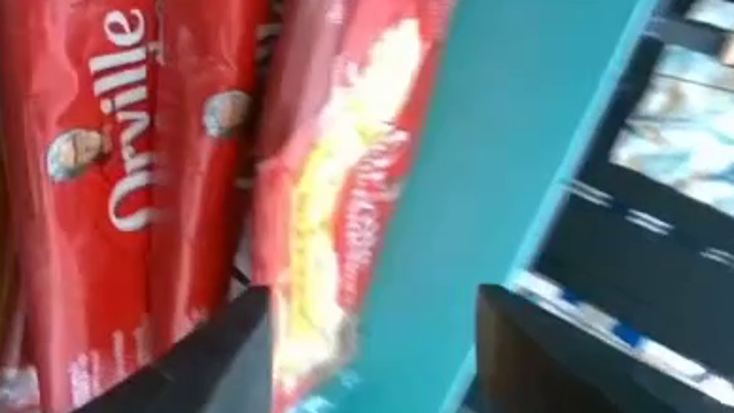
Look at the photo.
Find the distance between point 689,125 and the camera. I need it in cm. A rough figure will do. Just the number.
428
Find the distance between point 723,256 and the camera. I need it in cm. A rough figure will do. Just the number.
432
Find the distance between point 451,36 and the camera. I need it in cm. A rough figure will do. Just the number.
21
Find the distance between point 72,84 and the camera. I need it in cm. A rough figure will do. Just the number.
11
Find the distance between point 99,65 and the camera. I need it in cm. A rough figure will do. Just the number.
12
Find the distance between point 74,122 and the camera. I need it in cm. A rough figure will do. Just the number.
12
